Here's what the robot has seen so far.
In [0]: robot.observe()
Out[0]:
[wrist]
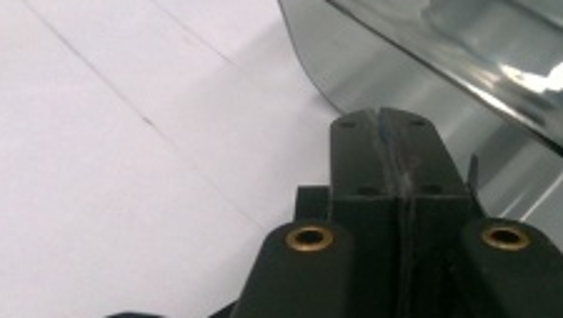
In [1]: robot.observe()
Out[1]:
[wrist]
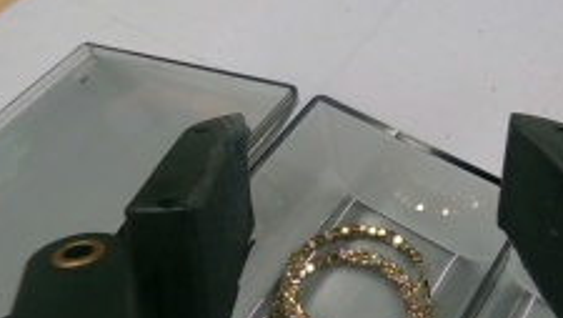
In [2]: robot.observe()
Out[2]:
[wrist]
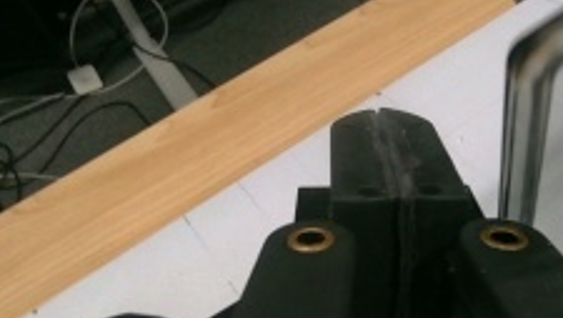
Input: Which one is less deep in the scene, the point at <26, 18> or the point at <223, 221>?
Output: It's the point at <223, 221>.
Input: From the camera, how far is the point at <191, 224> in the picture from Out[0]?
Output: Its depth is about 14 centimeters.
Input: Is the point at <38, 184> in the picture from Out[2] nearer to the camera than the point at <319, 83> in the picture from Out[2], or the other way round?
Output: The point at <319, 83> in the picture from Out[2] is closest.
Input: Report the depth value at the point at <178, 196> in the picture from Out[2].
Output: The camera is 31 centimeters from the point at <178, 196> in the picture from Out[2].
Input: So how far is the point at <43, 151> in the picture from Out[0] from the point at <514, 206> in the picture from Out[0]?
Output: Around 13 centimeters.
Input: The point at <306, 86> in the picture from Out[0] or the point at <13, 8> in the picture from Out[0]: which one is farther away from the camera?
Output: Farther: the point at <13, 8> in the picture from Out[0]
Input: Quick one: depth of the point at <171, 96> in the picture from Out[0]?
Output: That's 17 centimeters.
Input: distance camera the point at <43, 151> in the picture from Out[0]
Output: Around 17 centimeters.
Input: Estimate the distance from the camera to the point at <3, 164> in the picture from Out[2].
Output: Estimated at 148 centimeters.
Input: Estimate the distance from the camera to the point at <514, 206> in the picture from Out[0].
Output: The camera is 12 centimeters from the point at <514, 206> in the picture from Out[0].
